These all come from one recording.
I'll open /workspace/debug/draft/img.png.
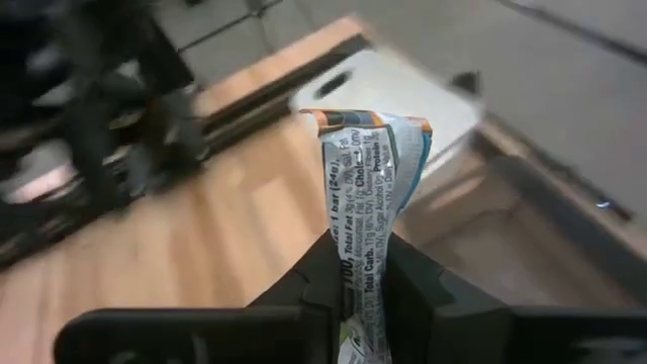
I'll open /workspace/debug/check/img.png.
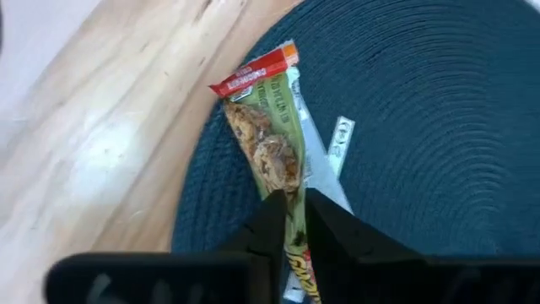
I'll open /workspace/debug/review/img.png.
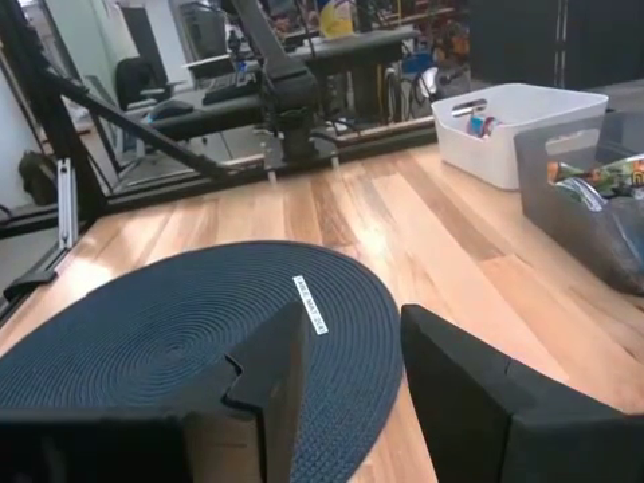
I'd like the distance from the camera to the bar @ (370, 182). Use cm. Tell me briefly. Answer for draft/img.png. 8.3 cm, roughly.
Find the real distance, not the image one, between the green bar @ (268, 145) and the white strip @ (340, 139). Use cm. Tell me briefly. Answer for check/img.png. Estimated: 4.9 cm.
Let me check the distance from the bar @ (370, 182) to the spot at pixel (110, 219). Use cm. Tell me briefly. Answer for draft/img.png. They're about 53.7 cm apart.
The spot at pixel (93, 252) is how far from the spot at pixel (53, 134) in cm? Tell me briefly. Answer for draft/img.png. ~32.7 cm
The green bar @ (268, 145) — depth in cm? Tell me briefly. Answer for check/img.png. Roughly 11.7 cm from the viewpoint.
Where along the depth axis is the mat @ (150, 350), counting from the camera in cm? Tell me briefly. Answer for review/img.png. Roughly 37.3 cm from the viewpoint.
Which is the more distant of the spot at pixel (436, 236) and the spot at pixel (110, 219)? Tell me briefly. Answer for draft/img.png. Probably the spot at pixel (110, 219).
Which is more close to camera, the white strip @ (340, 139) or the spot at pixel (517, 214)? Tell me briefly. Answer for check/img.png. the white strip @ (340, 139)
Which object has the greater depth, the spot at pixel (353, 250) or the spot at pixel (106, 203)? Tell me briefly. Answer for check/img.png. The spot at pixel (106, 203) lies farther out.
